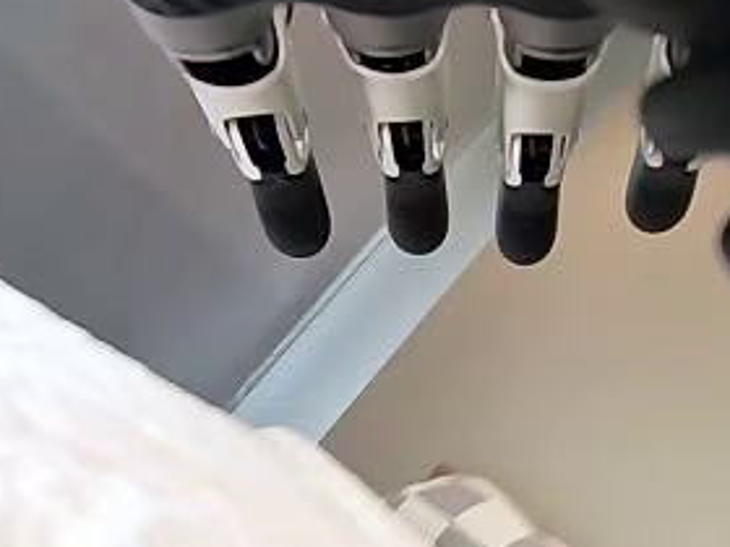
Operator: Tell me: the surface at (613, 454) or the surface at (507, 235), which is nearer the camera?
Robot: The surface at (507, 235).
Operator: Now determine: the surface at (504, 227) or the surface at (275, 14), which is farther from the camera?
Robot: The surface at (504, 227).
Operator: For this image, is the camera closer to the surface at (658, 121) or not, when compared with the surface at (650, 449)? Return a boolean.
Robot: True
Operator: What's the length of the vector from the surface at (658, 121) to the surface at (275, 14)?
Robot: 85 millimeters.
Operator: Let me check the distance from the surface at (650, 449) to the surface at (507, 235).
Robot: 1489 millimeters.
Operator: Camera distance of the surface at (663, 27)?
Robot: 61 millimeters.
Operator: What distance is there between the surface at (504, 227) and the surface at (663, 27)?
Robot: 139 millimeters.
